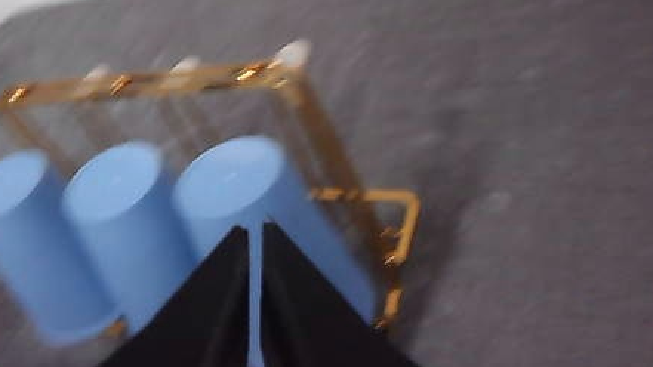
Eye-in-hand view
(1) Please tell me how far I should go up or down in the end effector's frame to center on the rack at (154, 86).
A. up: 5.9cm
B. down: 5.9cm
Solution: B
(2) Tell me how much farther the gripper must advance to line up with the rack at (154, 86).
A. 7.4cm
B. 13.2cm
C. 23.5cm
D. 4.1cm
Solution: C
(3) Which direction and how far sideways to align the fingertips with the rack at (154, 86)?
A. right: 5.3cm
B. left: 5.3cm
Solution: B
